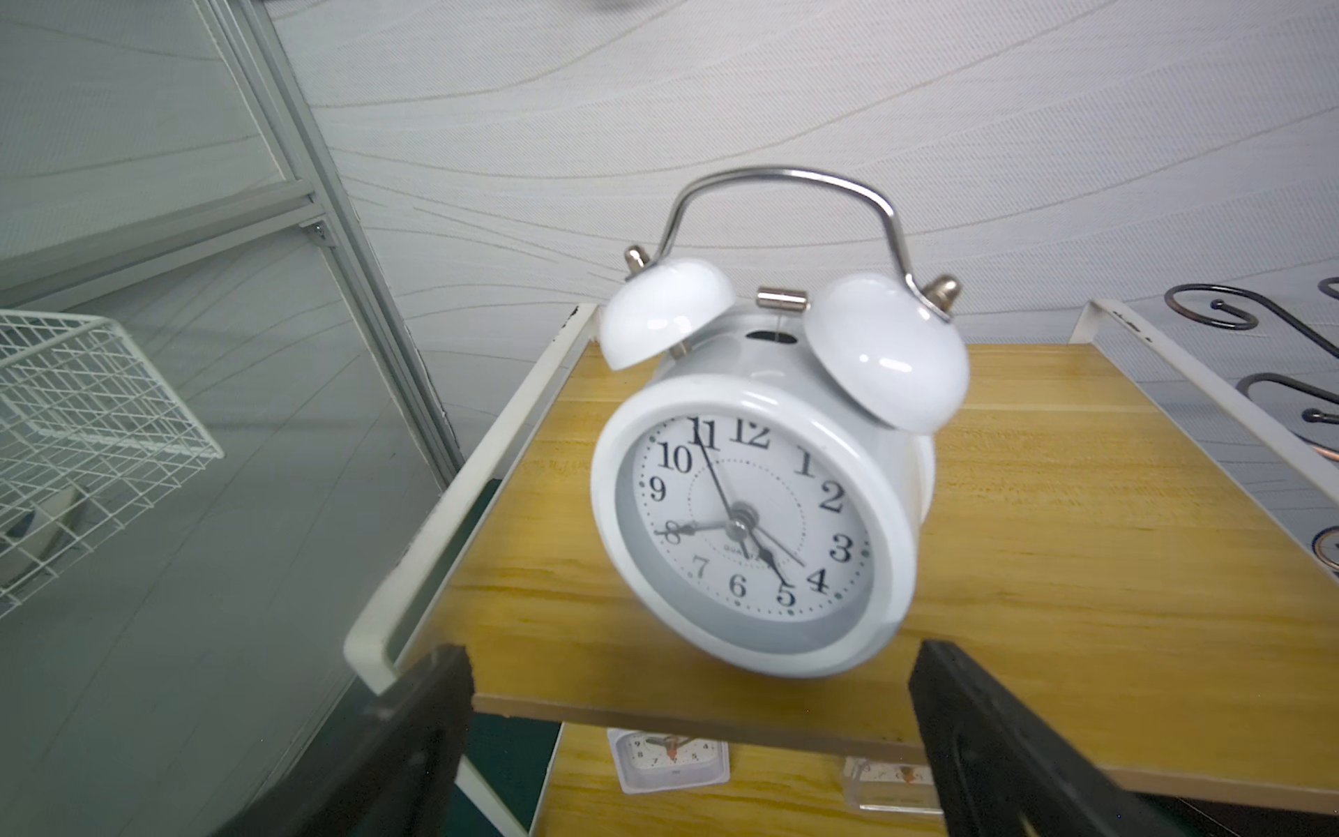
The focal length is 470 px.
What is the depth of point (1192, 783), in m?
0.110
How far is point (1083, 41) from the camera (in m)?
0.314
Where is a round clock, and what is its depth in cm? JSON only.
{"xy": [764, 463], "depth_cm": 9.8}
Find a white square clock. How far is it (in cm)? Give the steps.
Position in the image: (662, 762)
Endpoints: (614, 761), (728, 761)
Size in the image = 728 - 614 = 114 px
Physical size ~ 6.0 cm
Depth = focal length * physical size / size in the image = 470 * 6.0 / 114 = 24.7 cm
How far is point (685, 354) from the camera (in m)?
0.105
